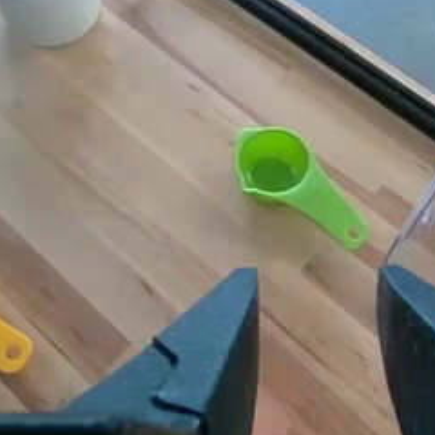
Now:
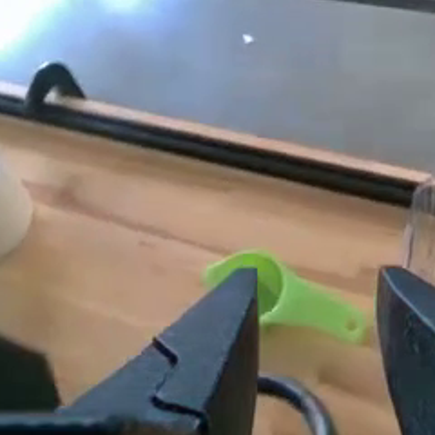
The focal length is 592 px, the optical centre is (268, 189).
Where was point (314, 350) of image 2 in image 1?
[310, 242]
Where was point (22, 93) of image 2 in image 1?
out of view
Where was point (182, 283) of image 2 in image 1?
[213, 135]
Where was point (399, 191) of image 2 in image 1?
out of view
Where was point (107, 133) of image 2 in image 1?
out of view
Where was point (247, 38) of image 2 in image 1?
out of view
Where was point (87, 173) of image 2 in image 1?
out of view
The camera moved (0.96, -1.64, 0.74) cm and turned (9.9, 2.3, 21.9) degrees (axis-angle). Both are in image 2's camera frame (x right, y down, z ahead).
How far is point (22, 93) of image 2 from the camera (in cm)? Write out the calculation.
In image 1: out of view, so can't triangulate
Depth by eye ≈ 69.0 cm
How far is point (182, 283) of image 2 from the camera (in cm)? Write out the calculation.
In image 1: (213, 135)
Lens distortion: small
Without the rotation = (213, 135) rotated by (-9.9, -2.3, -21.9) degrees = (192, 264)
Shift in y = 264 - 283 = -19 px
Pixels from centre = 264 - 189 = 75 px
Depth = (focal length * move down - pixels from centre * move ahead) / shift = (592 * (-1.64) - 75 * 0.74) / (-19) = (-970.88 - 55.5) / (-19) = -1026.38 / (-19) = 54.0 cm
